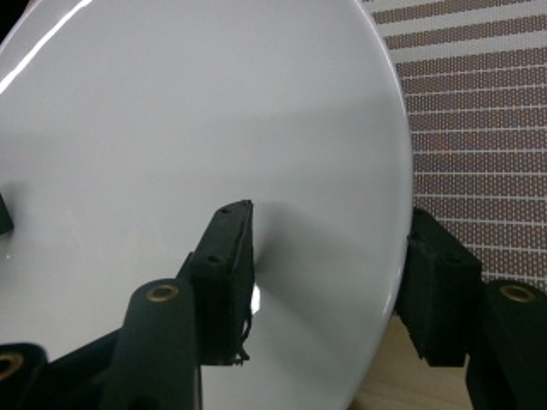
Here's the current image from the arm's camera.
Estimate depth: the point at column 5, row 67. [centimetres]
16.7 cm
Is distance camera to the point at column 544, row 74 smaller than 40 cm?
yes
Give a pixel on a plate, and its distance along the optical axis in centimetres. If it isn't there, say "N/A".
column 182, row 128, 12.0 cm
